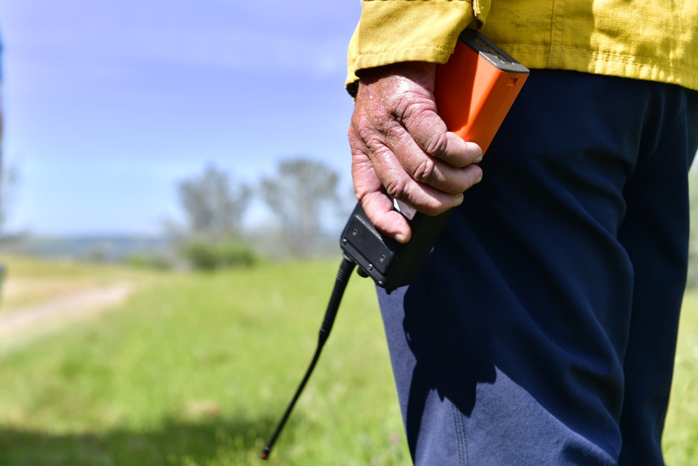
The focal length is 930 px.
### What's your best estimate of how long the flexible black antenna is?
17.4 cm

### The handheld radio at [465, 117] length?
32.2 cm

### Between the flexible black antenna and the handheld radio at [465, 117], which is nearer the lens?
the handheld radio

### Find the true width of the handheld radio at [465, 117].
6.2 cm

